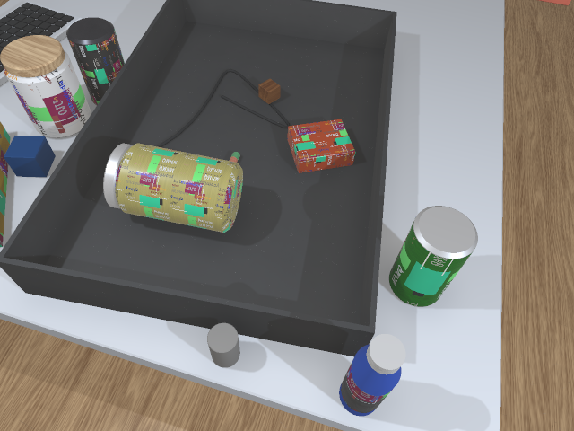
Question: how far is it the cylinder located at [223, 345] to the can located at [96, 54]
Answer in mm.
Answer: 457

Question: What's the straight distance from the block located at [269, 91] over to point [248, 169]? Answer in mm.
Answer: 146

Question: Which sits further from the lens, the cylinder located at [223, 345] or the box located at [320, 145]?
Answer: box

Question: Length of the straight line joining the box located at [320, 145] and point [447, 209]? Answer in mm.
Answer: 232

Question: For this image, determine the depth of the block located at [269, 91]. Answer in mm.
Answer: 713

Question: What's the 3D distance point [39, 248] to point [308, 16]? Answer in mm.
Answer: 599

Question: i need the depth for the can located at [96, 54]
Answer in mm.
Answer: 638

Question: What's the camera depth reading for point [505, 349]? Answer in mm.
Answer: 1277

